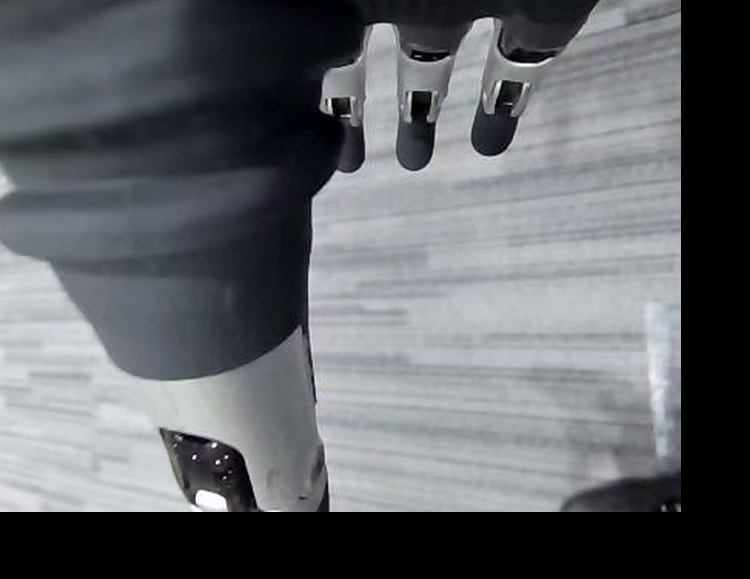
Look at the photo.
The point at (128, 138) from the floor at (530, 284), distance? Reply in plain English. The point at (128, 138) and the floor at (530, 284) sit about 58.0 centimeters from each other.
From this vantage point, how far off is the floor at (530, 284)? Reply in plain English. The floor at (530, 284) appears at a camera distance of 56.5 centimeters.
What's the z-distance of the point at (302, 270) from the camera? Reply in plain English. The photo places the point at (302, 270) at a depth of 6.2 centimeters.
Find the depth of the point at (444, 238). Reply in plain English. The z-distance from the camera to the point at (444, 238) is 62.6 centimeters.
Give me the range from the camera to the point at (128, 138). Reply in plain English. From the viewpoint of this photo, the point at (128, 138) is 4.7 centimeters away.
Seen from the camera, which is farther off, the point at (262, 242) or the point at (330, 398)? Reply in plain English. Of the point at (262, 242) and the point at (330, 398), the one farther from the camera is the point at (330, 398).
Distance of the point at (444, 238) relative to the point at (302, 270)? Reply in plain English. Measured point to point, the point at (302, 270) and the point at (444, 238) are 58.3 centimeters apart.
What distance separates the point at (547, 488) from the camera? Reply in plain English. The photo places the point at (547, 488) at a depth of 53.2 centimeters.
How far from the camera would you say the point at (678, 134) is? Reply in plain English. Looking through the camera, the point at (678, 134) is about 50.2 centimeters away.
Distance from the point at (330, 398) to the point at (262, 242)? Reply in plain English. The real-world distance between the point at (262, 242) and the point at (330, 398) is approximately 67.4 centimeters.
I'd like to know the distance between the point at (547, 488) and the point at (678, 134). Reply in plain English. The Euclidean distance from the point at (547, 488) to the point at (678, 134) measures 43.2 centimeters.
